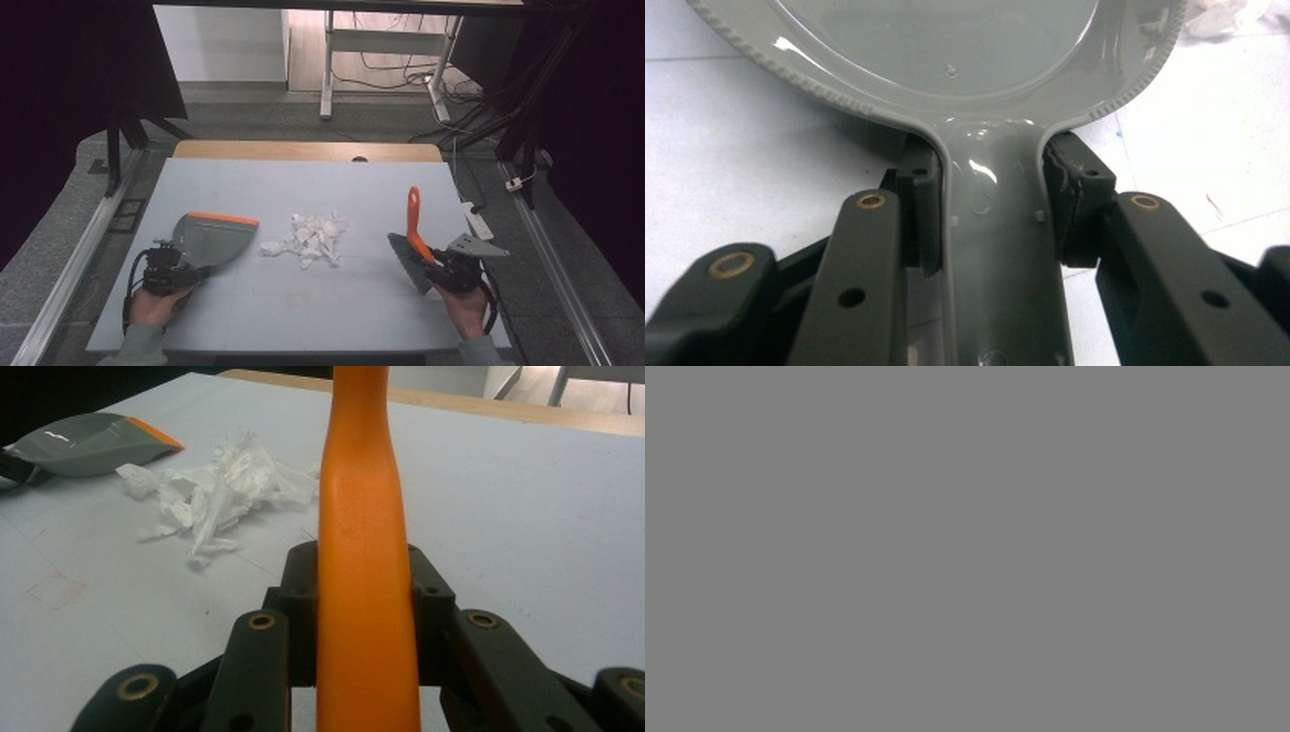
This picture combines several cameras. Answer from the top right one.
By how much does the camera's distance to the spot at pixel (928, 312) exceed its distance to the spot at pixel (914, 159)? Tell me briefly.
The gap is 23 millimeters.
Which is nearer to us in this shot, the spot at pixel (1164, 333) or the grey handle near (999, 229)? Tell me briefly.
The nearer one is the spot at pixel (1164, 333).
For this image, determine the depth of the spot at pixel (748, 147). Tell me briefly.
Somewhere near 99 millimeters.
